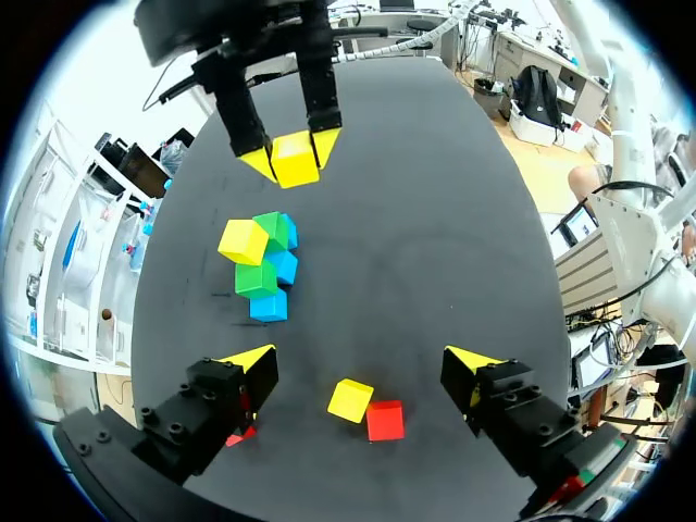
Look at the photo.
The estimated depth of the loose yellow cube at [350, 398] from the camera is 16.9 centimetres.
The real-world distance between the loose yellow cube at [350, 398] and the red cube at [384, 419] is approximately 3.4 centimetres.
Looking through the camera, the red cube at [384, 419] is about 15.9 centimetres away.
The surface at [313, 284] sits 24.1 centimetres from the camera.
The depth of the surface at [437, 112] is 31.9 centimetres.
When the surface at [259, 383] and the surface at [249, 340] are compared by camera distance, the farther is the surface at [249, 340].
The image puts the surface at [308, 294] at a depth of 23.8 centimetres.
